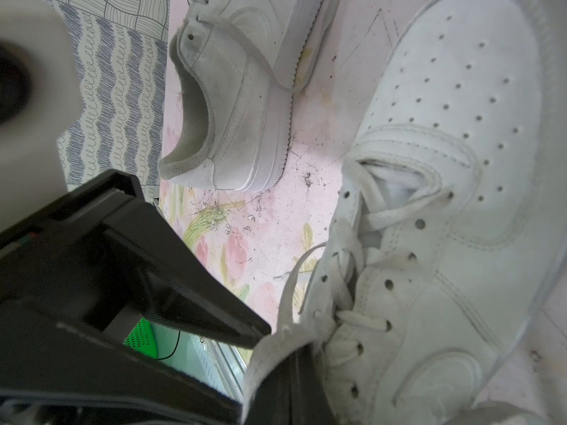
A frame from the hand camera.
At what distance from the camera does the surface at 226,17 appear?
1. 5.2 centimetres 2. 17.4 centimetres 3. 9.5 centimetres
2.
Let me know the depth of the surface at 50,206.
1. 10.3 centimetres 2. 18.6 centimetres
1.
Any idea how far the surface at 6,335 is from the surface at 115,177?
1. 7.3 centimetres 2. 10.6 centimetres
1.
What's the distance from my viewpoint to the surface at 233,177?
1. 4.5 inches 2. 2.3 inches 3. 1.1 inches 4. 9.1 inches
4.
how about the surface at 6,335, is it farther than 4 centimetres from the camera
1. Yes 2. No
1.
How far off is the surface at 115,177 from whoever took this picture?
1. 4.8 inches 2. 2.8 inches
1.
